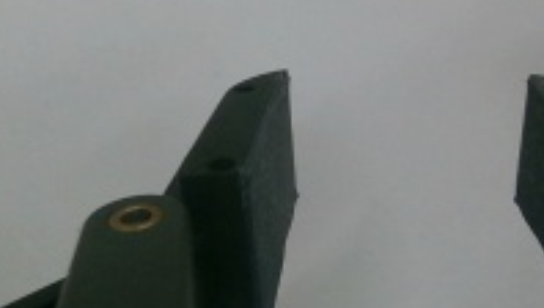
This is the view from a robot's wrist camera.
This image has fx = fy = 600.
- the point at (94,72) depth (from camera): 18.6 cm
- the point at (495,28) distance from lens: 22.2 cm
- depth at the point at (67,224): 15.8 cm
- more distant: the point at (240,273) or the point at (26,72): The point at (26,72)
- the point at (259,213) depth from viewpoint: 8.4 cm
- depth of the point at (20,185): 16.3 cm
